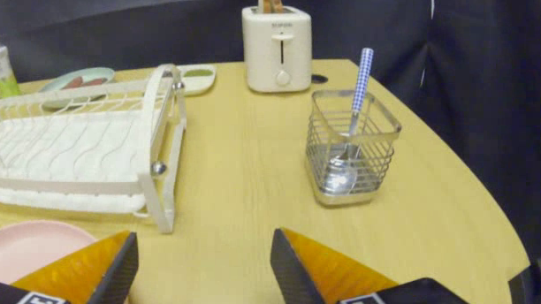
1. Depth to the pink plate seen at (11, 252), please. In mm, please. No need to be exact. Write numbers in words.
One hundred seventy-eight millimetres.
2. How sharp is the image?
Slightly blurry
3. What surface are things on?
A light wooden table
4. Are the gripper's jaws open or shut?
Open
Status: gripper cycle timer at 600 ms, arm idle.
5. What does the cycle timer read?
The cycle timer reads 600 ms.
